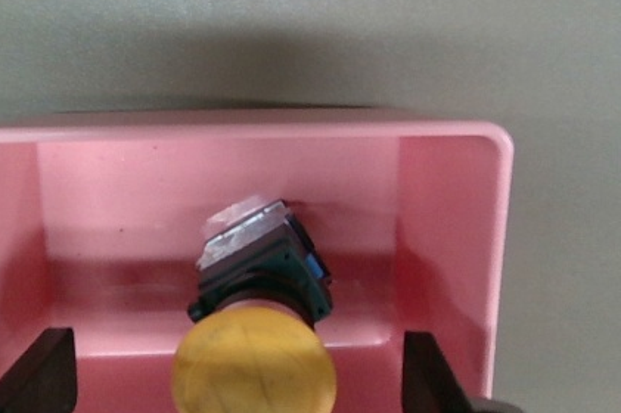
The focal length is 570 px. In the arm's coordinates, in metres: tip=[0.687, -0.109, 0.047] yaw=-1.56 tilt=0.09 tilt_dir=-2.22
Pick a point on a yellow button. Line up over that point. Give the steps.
Yellow button: at (252, 385)
Spot straight below the gripper: (244, 347)
Gap right in the picture ≈ 0.001 m
Gap up in the picture ≈ 0.009 m, ignoring height (the point only appears below the landing spot because of the viewpoint)
Picture right, in the arm's axes = (cos(yaw), sin(yaw)) = (cos(-1.56), sin(-1.56)) = (0.011, -1.000)
Picture up, in the arm's axes = (-sin(yaw), cos(yaw)) = (1.000, 0.011)
Move = gap right × picture right + gap up × picture up = 0.001 × (0.011, -1.000) + 0.009 × (1.000, 0.011) = (0.009, -0.001) m
Goal = tip + move = (0.687, -0.109) + (0.009, -0.001) = (0.696, -0.110) m
Distance to move = √(0.009² + (-0.001)²) = 0.009 m
Lined up before the move (within 0.02 m)? 0.009 < 0.02, so yes
